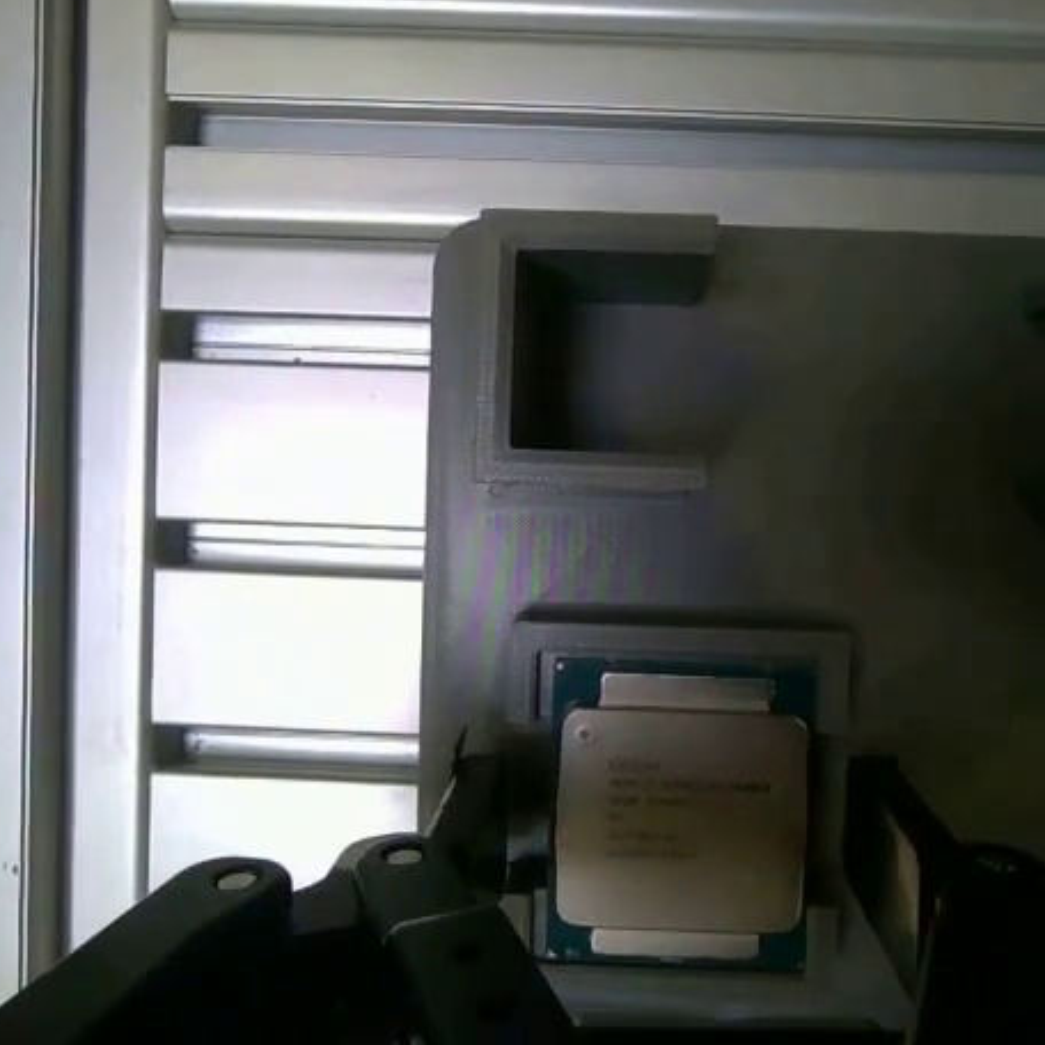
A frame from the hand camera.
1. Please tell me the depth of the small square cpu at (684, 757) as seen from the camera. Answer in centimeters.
15.1
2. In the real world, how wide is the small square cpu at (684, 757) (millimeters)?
42
